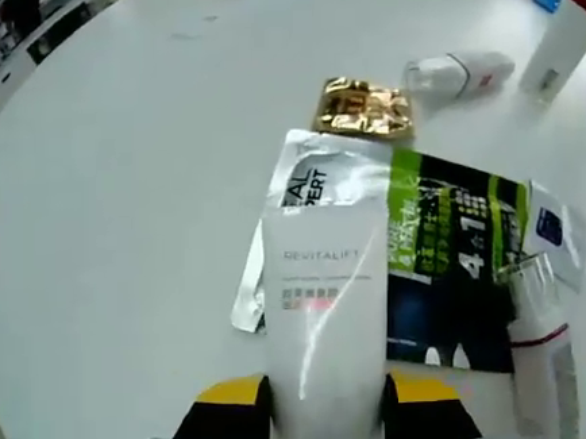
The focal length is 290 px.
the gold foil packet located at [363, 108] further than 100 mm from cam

yes

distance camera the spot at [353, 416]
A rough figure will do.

86 mm

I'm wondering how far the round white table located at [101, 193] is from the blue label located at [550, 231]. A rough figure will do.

309 mm

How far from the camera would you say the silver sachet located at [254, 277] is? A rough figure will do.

135 mm

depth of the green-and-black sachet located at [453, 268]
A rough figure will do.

126 mm

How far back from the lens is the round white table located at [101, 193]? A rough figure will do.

175 mm

